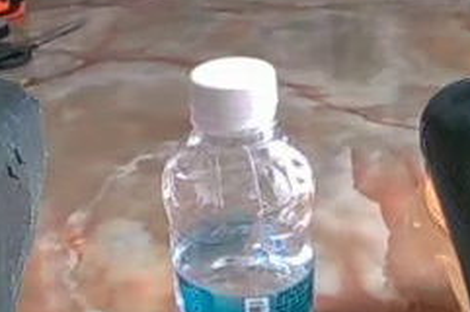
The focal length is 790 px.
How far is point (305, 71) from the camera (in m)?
0.607
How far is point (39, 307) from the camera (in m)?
0.359
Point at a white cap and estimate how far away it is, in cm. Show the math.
Pixel: (233, 88)
Endpoints: (192, 97), (278, 93)
Apparent size = √((278 − 192)² + (97 − 93)²) = 86 px
Physical size ≈ 2.8 cm
Depth = focal length × physical size ÷ apparent size = 790 × 2.8 ÷ 86 = 25.7 cm
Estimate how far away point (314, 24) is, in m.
0.715
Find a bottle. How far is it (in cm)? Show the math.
Pixel: (238, 184)
Endpoints: (173, 242), (309, 240)
Apparent size = √((309 − 173)² + (242 − 240)²) = 136 px
Physical size ≈ 4.7 cm
Depth = focal length × physical size ÷ apparent size = 790 × 4.7 ÷ 136 = 27.3 cm
